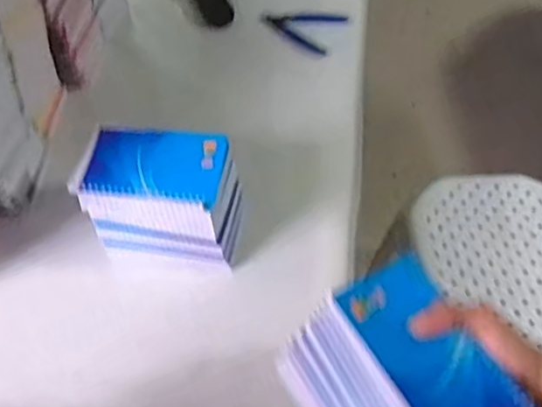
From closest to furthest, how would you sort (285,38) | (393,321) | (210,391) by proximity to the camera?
(393,321) < (210,391) < (285,38)

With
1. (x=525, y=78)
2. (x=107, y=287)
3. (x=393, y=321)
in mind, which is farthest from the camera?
(x=525, y=78)

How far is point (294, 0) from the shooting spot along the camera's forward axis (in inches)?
33.37

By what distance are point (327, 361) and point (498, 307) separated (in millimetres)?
461

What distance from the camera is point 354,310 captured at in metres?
0.44

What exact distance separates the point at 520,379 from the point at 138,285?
0.35m

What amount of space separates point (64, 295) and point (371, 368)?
334 mm

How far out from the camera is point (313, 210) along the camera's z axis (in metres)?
0.66

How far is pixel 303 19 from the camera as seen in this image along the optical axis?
2.703 ft

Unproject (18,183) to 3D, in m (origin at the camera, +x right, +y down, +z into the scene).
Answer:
(-0.263, -0.023, 0.650)

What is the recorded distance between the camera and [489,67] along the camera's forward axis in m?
1.75

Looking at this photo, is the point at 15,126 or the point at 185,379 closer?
the point at 185,379

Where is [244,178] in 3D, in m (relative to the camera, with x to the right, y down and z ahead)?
(-0.029, -0.029, 0.674)

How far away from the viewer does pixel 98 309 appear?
61.8cm

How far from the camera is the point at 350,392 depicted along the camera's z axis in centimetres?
45.1

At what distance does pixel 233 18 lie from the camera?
835 millimetres

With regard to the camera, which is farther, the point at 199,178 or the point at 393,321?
the point at 199,178

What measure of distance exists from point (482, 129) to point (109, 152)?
1399mm

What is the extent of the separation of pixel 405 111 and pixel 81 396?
4.608ft

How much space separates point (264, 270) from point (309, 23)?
367 millimetres

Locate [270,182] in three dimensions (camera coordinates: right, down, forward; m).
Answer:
(-0.001, -0.025, 0.675)

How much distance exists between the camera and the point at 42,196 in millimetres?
666
